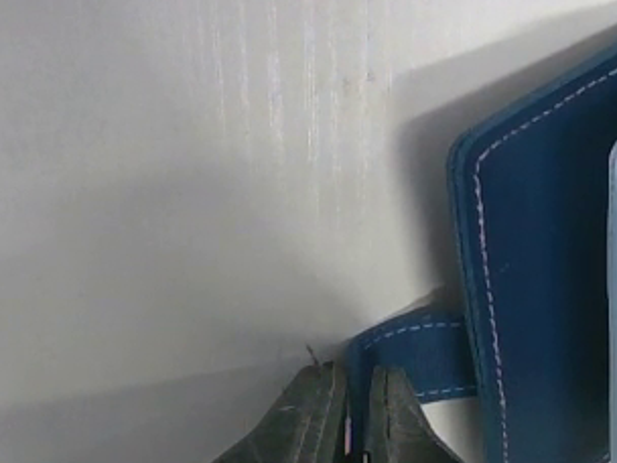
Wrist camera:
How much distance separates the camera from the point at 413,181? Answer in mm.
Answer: 141 millimeters.
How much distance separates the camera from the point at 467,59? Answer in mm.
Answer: 137 millimeters.
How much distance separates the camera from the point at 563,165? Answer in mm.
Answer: 145 millimeters.
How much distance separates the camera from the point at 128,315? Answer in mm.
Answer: 127 millimeters.
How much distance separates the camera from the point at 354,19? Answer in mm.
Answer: 125 millimeters.
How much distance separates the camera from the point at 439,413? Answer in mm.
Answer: 164 millimeters.
